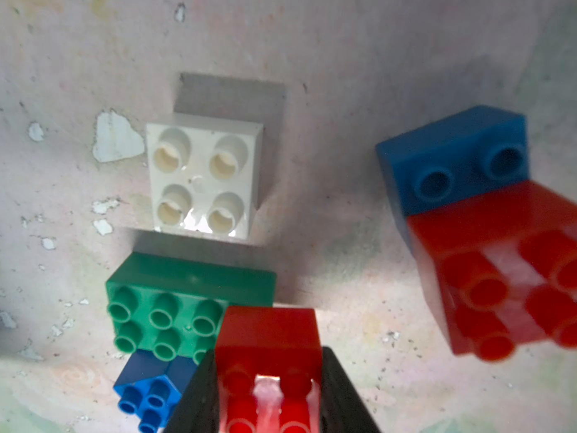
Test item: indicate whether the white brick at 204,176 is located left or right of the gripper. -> My answer: left.
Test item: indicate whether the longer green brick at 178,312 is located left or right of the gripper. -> My answer: left.
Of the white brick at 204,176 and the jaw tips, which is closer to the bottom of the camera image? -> The jaw tips are nearer the bottom of the camera image than the white brick at 204,176.
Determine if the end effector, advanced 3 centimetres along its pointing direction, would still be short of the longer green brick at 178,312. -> nope
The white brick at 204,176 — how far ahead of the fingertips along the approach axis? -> The white brick at 204,176 is 1.5 centimetres ahead.
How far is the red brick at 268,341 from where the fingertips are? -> It's 1.3 centimetres.
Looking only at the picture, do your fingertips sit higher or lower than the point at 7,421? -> The fingertips are higher in the picture.
